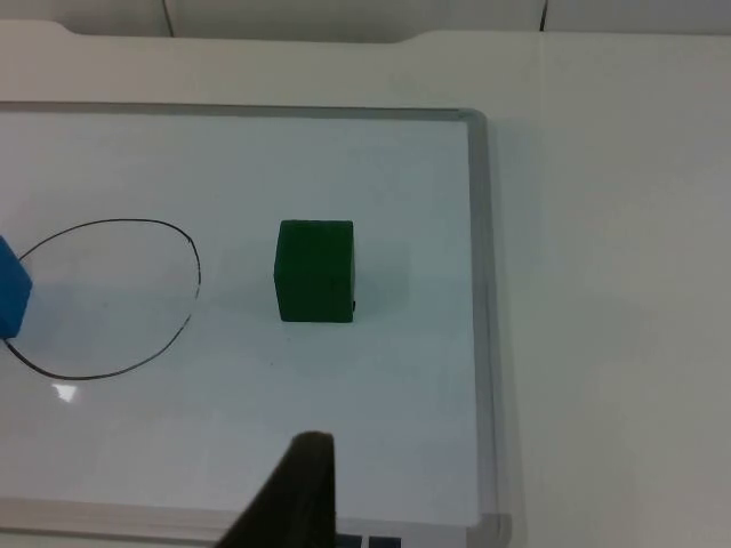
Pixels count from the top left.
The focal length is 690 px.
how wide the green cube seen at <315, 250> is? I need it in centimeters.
~4.9 cm

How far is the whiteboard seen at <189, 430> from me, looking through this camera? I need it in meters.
~0.421 m

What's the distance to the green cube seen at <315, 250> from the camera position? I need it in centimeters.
~43.9 cm

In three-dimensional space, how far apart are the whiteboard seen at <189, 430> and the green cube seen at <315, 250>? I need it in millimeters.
~134 mm

